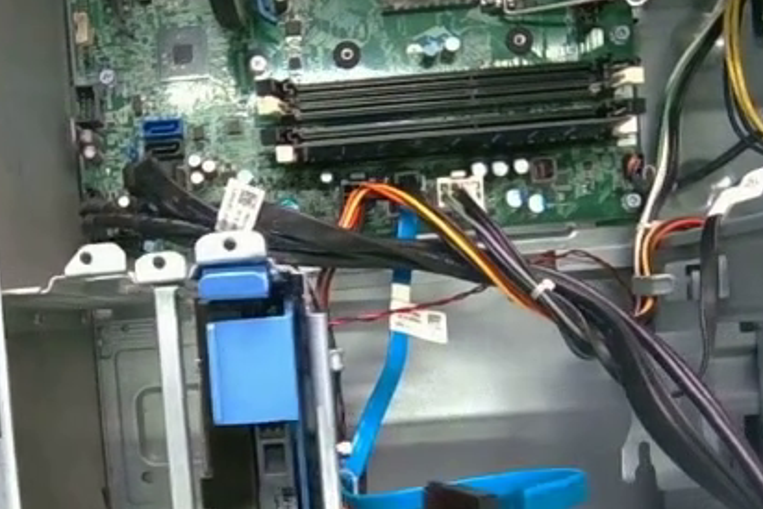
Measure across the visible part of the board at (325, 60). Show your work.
True size: about 23.9 cm
Endpoints: (73, 60), (630, 60)
Size in the image = 630 - 73 = 557 px
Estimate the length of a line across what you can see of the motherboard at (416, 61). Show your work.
True size: about 24.0 cm
Endpoints: (73, 61), (634, 61)
Size in the image = 634 - 73 = 561 px
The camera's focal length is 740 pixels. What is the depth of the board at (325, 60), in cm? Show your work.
Depth = focal length * true size / size in the image = 740 * 23.9 / 557 = 31.8 cm
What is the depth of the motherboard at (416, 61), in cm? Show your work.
Depth = focal length * true size / size in the image = 740 * 24.0 / 561 = 31.7 cm
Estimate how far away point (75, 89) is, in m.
0.313
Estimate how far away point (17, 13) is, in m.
0.251
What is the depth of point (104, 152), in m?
0.322
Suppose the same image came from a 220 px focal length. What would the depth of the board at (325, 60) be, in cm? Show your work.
Depth = focal length * true size / size in the image = 220 * 23.9 / 557 = 9.4 cm
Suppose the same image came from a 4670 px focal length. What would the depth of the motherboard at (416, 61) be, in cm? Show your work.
Depth = focal length * true size / size in the image = 4670 * 24.0 / 561 = 199.8 cm
